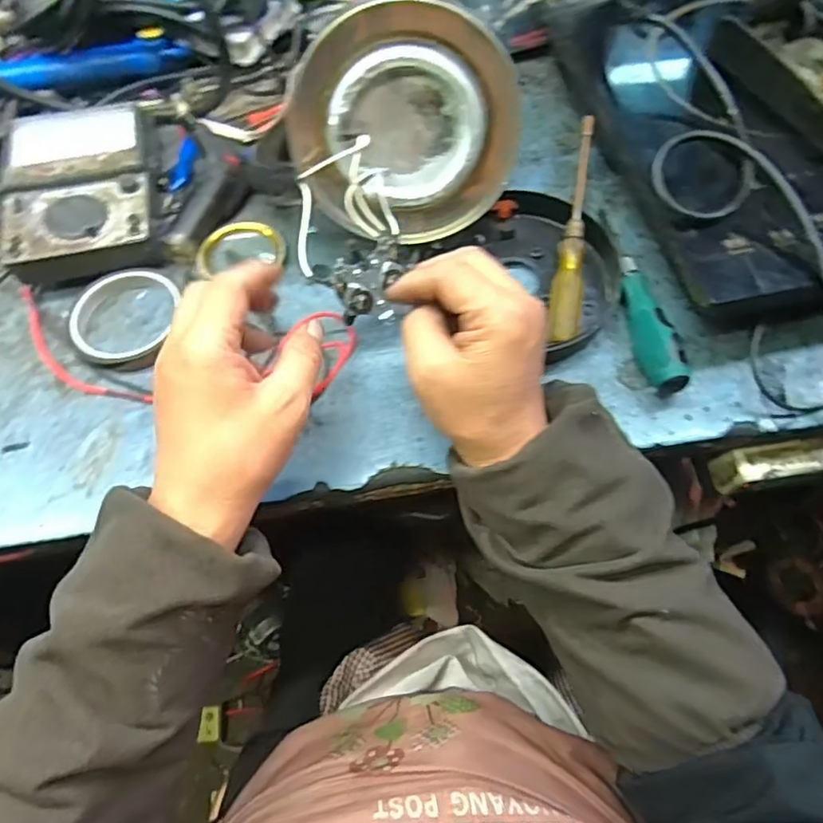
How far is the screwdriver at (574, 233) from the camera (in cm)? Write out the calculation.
Opposite edges: (584, 116), (568, 341)
Actual span across the view ~ 17.6 cm
Span in pixels = sqrt((584 - 568)**2 + (341 - 116)**2) = 226 px
Focal length ~ 600 px
Distance = focal length * actual span / span in pixels = 600 * 17.6 / 226 = 46.7 cm
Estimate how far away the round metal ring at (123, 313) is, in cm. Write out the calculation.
Opposite edges: (68, 319), (171, 319)
Actual span across the view ~ 8.1 cm
Span in pixels = 171 - 68 = 103 px
Distance = focal length * actual span / span in pixels = 600 * 8.1 / 103 = 47.2 cm
